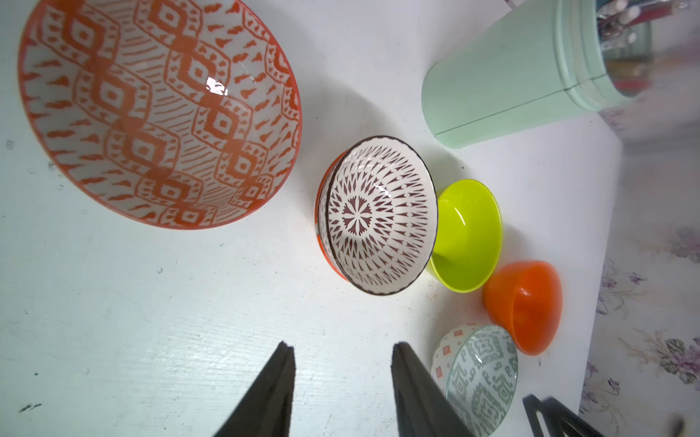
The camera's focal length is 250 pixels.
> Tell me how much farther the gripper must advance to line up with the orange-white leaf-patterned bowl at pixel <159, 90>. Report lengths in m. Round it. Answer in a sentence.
For the fingertips to be even with the orange-white leaf-patterned bowl at pixel <159, 90>, the arm must advance 0.11 m.
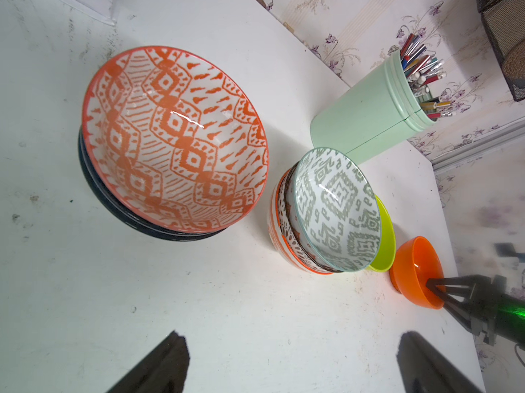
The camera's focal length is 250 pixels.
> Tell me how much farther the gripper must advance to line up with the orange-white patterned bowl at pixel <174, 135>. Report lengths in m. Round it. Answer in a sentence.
For the fingertips to be even with the orange-white patterned bowl at pixel <174, 135>, the arm must advance 0.14 m.
